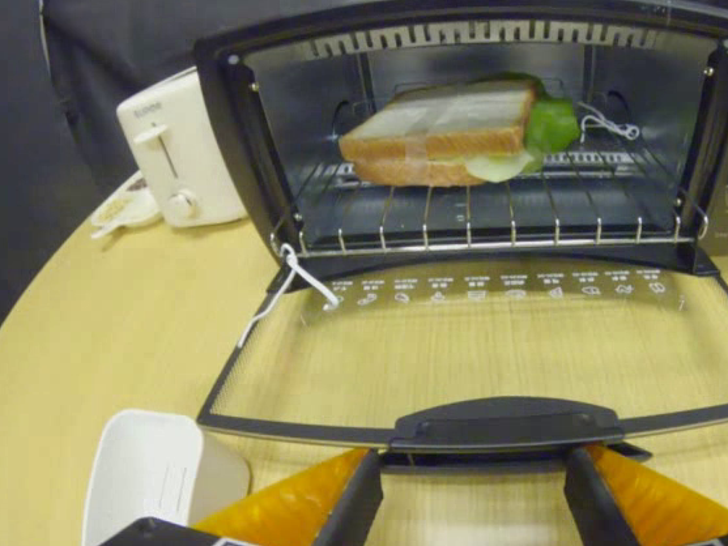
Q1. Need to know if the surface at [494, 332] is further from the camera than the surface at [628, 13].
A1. yes

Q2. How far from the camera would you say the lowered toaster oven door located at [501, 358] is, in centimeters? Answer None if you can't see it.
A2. 19.3 cm

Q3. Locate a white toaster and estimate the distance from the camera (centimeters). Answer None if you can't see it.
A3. [181, 149], 30.7 cm

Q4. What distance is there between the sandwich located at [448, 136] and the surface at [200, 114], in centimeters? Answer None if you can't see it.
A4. 20.4 cm

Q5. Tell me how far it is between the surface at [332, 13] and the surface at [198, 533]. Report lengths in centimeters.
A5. 20.9 cm

